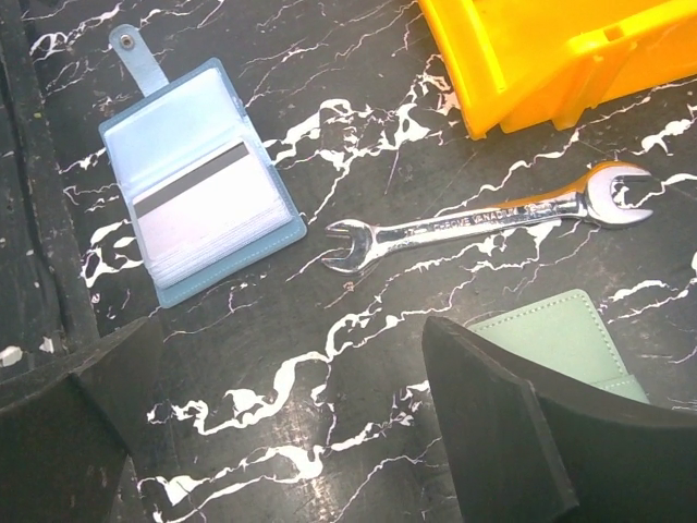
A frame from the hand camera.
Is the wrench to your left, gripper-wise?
Nope.
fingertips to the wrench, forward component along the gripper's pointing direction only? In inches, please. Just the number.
4.3
